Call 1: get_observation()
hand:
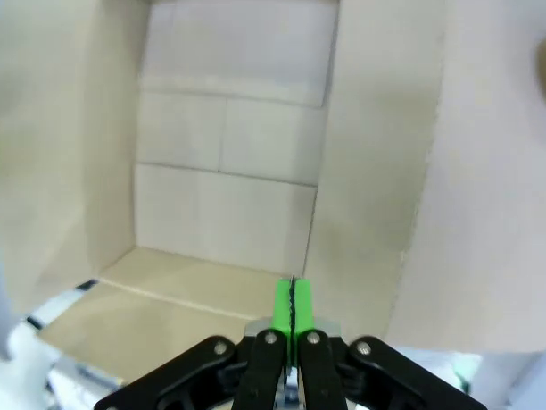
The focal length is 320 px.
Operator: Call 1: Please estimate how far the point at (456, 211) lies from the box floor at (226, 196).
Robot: around 0.289 m
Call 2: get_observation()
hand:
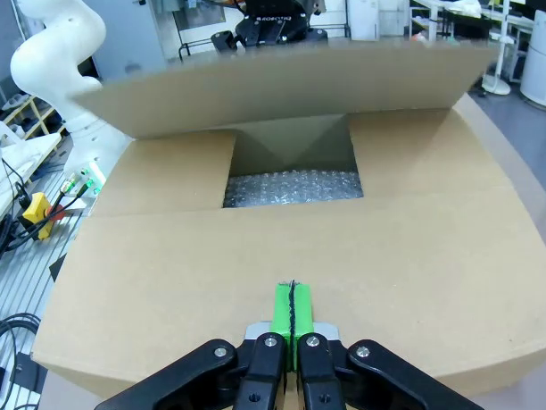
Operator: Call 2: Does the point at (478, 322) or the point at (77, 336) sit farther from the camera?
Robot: the point at (77, 336)
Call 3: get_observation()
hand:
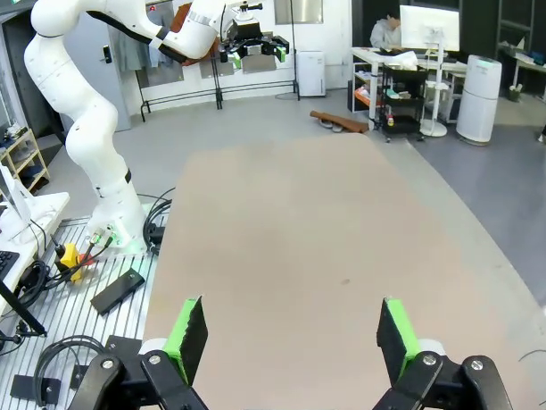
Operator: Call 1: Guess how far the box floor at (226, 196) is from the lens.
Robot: around 0.403 m
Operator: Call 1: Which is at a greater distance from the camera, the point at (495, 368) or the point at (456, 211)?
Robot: the point at (495, 368)
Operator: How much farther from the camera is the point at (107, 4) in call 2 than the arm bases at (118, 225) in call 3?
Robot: 1.994 m
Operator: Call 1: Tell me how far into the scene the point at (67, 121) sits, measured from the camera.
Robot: around 0.281 m
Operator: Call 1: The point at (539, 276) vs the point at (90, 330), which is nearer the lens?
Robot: the point at (90, 330)
